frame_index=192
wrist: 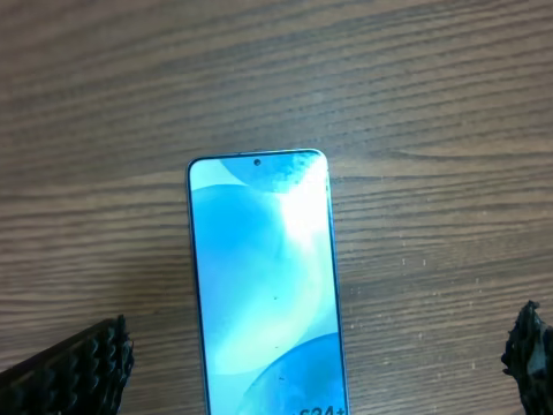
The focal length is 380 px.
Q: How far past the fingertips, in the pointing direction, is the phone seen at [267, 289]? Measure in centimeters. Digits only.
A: 9.2
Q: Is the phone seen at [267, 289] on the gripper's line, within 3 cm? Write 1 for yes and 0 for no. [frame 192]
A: 0
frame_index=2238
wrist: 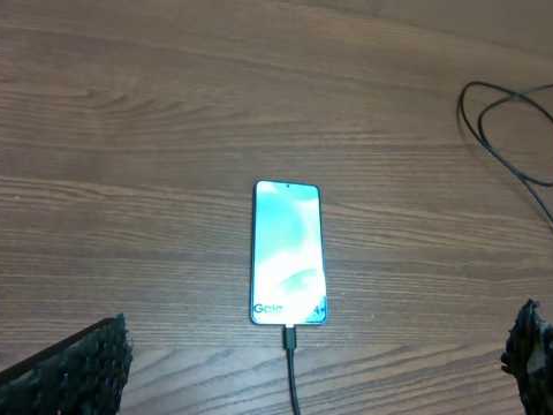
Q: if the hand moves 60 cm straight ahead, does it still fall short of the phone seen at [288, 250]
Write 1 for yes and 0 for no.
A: 0
